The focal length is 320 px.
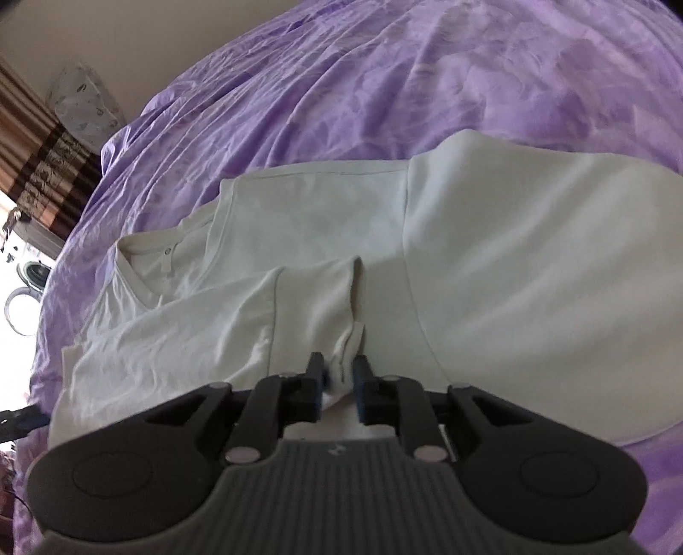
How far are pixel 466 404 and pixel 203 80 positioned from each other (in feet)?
2.989

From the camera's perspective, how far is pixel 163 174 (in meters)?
0.390

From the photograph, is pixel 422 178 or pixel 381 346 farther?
pixel 422 178

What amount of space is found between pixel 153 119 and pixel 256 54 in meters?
0.294

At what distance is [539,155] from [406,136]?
0.108 meters

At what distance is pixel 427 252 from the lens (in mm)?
174

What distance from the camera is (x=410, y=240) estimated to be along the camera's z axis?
0.183 meters

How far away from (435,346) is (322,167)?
0.173 metres

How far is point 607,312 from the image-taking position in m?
0.110

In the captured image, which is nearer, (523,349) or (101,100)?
(523,349)

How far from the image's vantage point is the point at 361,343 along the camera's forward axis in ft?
0.544

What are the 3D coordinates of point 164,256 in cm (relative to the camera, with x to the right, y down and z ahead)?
(-18.5, -3.3, 30.0)

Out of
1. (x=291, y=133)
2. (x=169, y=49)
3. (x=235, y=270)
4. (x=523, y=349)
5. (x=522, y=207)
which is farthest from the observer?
(x=169, y=49)

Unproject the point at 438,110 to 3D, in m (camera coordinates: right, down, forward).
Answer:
(0.083, -0.148, 0.227)

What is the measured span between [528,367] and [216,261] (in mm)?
243

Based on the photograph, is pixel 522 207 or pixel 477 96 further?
pixel 477 96

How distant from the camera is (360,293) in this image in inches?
7.11

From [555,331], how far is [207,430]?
0.486 feet

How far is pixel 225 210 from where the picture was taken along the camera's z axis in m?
0.277

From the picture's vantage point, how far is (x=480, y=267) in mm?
158

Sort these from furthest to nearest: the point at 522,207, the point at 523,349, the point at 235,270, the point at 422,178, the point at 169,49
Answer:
1. the point at 169,49
2. the point at 235,270
3. the point at 422,178
4. the point at 522,207
5. the point at 523,349

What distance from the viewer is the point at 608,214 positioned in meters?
0.128

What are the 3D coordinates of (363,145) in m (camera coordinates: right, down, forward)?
(0.020, -0.117, 0.244)
